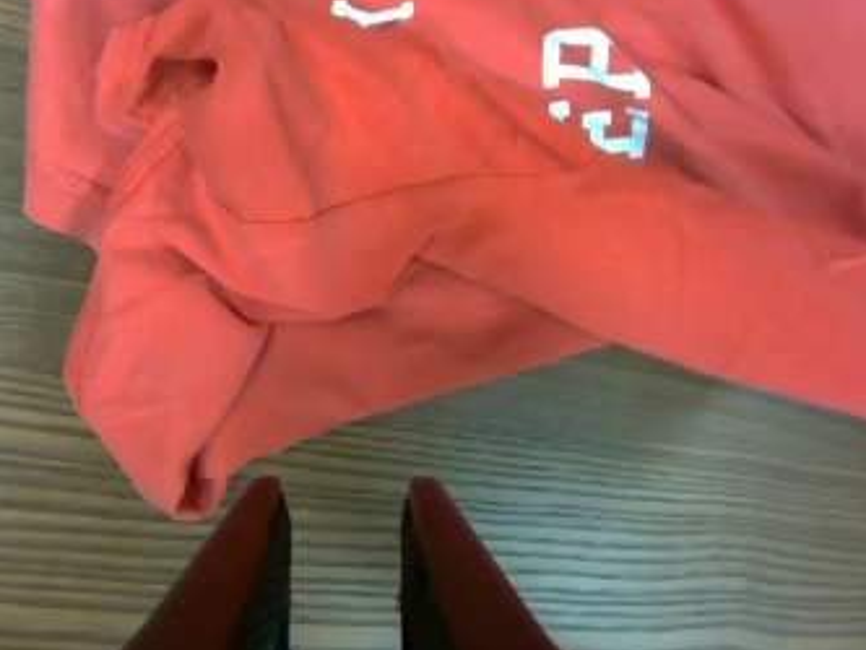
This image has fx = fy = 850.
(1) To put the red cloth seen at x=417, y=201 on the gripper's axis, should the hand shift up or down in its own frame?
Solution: down
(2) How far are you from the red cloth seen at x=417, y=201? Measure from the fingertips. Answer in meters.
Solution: 0.257m
